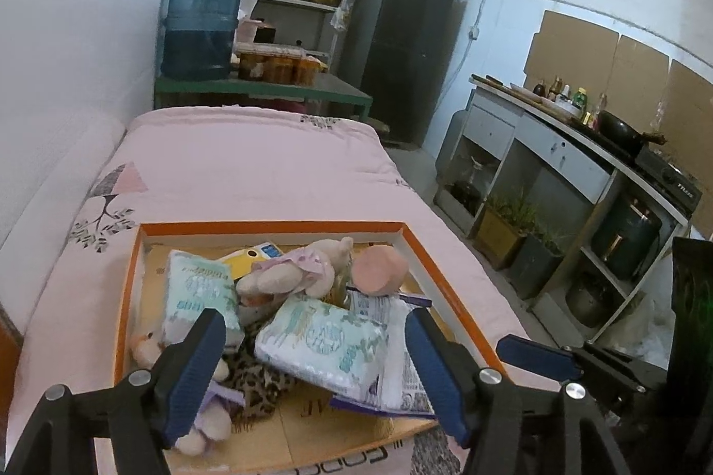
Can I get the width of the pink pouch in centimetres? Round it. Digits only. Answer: 5
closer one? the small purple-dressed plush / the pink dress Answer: small purple-dressed plush
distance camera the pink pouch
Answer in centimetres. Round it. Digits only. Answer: 23
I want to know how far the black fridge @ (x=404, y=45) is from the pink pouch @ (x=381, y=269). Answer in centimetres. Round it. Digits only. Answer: 220
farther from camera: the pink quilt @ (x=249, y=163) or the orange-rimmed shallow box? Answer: pink quilt
